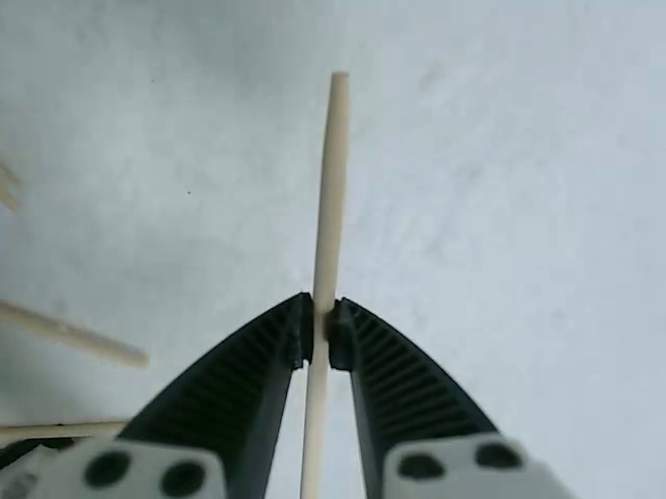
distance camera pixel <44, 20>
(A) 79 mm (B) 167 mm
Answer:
B
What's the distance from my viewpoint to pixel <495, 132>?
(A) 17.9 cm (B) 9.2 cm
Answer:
A
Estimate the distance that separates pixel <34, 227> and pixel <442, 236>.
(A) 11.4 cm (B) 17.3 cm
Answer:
B
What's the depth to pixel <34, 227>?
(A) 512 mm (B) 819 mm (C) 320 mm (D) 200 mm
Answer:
D
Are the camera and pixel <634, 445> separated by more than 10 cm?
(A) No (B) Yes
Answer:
B
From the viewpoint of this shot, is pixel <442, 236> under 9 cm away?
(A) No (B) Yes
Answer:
A
